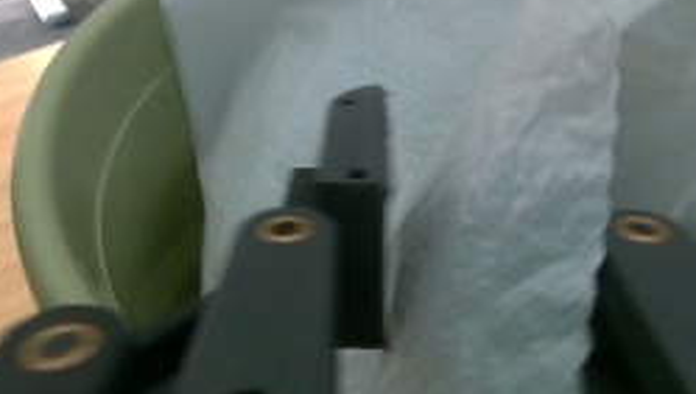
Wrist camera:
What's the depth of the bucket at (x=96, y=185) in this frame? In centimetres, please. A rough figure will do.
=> About 17cm
